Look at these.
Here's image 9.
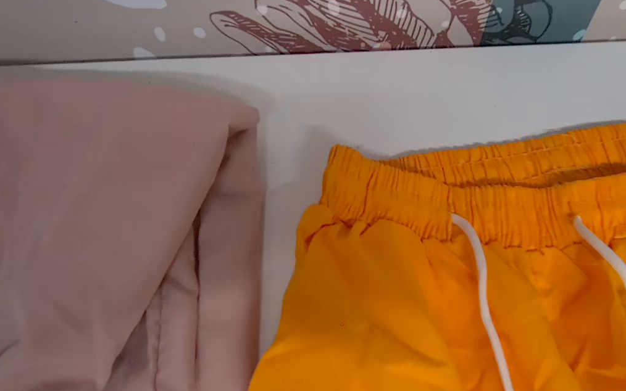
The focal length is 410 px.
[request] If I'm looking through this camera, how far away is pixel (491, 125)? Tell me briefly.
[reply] Close to 12.1 inches.
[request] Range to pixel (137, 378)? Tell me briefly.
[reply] Estimated at 9.2 inches.
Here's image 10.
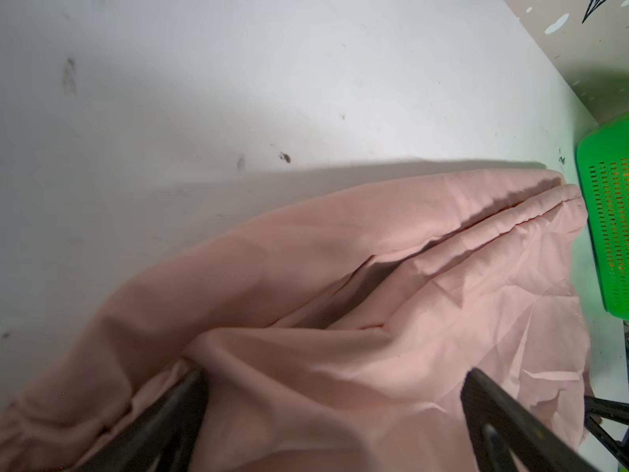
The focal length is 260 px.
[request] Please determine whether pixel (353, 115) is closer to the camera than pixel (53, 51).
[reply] nope
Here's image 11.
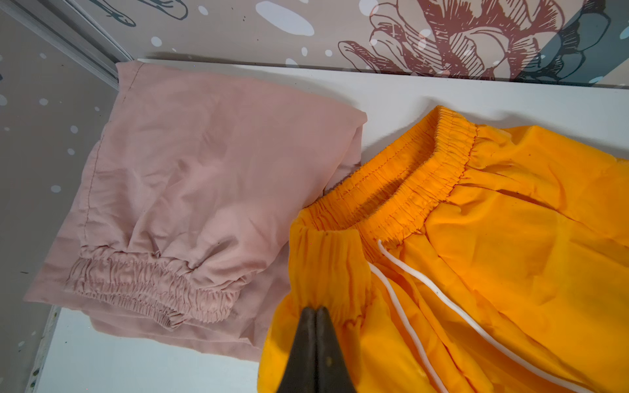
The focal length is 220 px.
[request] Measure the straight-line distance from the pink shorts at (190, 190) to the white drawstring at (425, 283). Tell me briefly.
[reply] 9.6 inches
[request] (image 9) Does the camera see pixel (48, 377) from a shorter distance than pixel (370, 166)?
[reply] yep
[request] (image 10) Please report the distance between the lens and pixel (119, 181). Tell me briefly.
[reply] Looks like 4.0 inches.
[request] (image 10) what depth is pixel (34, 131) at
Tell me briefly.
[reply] About 3.6 inches.
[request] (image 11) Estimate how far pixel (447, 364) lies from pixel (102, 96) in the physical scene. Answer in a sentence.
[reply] It comes to 20.7 inches.
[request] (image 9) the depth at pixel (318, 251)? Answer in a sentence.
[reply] Its depth is about 9.9 inches.
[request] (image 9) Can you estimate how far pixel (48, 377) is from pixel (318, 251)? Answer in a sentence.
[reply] It's about 5.9 inches.
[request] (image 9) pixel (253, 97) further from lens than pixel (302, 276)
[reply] yep
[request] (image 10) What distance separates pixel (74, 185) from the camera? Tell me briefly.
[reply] 3.8 inches from the camera.
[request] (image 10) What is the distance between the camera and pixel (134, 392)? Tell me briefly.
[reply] Approximately 3.7 inches.
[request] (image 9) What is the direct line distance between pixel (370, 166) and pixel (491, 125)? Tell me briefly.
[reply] Approximately 4.3 inches.
